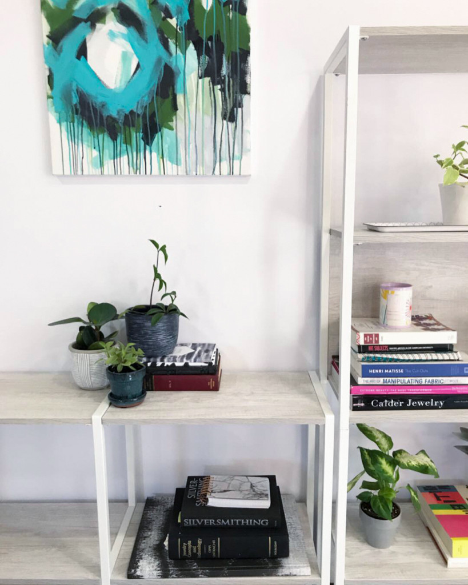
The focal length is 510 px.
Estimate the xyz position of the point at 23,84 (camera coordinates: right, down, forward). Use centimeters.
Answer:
(-65, -65, 158)

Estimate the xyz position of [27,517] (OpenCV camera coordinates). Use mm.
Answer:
(-693, 756, 1708)

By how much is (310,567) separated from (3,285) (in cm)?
129

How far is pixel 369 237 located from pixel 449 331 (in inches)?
14.4

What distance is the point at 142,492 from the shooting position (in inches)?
71.2

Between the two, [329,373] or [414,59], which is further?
[329,373]

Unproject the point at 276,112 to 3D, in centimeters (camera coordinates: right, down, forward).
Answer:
(13, -56, 158)

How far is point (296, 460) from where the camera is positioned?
5.84 ft

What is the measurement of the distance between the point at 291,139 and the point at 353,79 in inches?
16.2

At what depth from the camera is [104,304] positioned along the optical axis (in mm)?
1524

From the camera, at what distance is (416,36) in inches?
47.9

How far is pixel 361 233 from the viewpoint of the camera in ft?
4.25

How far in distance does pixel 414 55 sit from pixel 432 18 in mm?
271

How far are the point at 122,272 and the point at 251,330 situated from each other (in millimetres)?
470

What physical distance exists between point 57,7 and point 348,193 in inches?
41.4

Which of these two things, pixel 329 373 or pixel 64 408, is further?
pixel 329 373

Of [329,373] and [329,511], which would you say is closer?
[329,511]

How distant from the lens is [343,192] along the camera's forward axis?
49.4 inches

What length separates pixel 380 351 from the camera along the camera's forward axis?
139cm

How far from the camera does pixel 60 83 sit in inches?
61.1

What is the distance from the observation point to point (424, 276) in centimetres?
162
